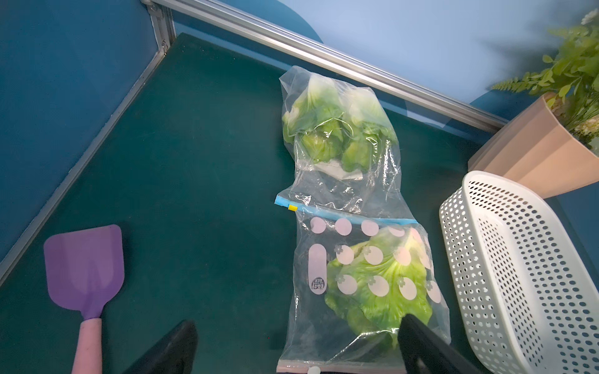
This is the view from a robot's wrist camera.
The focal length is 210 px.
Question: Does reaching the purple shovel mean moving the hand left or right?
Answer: left

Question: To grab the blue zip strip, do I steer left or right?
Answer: right

